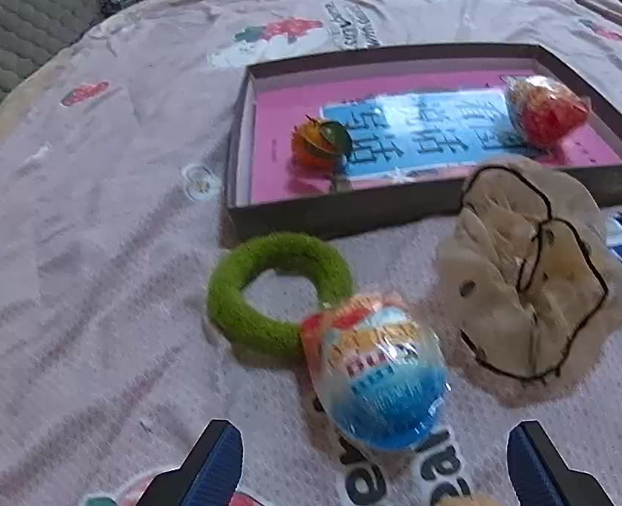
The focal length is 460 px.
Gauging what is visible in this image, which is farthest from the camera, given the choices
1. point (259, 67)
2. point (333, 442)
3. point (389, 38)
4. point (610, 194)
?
point (389, 38)

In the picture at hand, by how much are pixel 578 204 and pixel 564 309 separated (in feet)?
0.184

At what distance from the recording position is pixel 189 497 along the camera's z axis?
8.2cm

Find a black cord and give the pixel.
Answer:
(606, 290)

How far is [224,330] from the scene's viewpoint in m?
0.219

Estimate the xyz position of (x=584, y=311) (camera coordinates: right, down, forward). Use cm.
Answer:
(11.3, 2.2, 16.6)

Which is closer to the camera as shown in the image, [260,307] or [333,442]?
[333,442]

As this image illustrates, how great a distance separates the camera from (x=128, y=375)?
216 millimetres

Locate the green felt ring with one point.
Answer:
[274,292]

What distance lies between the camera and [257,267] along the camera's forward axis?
25.2 centimetres

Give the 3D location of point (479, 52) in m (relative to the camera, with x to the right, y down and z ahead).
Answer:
(0.163, -0.210, 0.419)

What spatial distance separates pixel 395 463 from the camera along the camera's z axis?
0.560ft

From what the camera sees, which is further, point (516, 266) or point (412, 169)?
point (412, 169)

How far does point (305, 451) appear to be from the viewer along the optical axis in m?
0.182

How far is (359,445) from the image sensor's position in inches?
7.02

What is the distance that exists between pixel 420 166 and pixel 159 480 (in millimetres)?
277

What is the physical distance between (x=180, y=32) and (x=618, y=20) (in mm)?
673

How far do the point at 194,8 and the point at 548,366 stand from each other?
79.9 centimetres

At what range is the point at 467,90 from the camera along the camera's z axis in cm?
39.4
